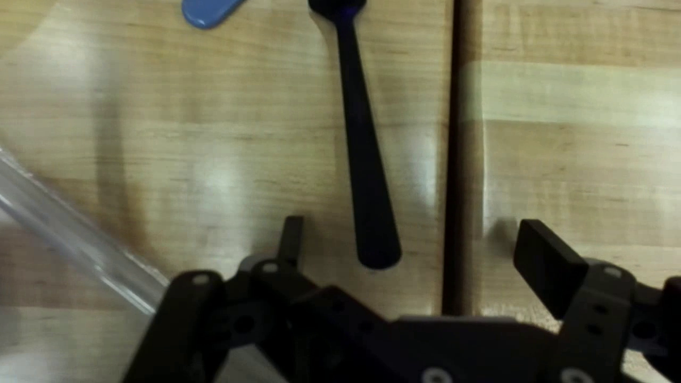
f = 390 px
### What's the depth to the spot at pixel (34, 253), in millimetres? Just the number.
161

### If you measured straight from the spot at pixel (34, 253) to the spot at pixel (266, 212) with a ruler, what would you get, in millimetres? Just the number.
96

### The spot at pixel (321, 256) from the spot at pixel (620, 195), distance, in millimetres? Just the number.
133

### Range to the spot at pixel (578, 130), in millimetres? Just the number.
172

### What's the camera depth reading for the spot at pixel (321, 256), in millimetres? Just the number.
165

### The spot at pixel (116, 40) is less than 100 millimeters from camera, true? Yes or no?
no

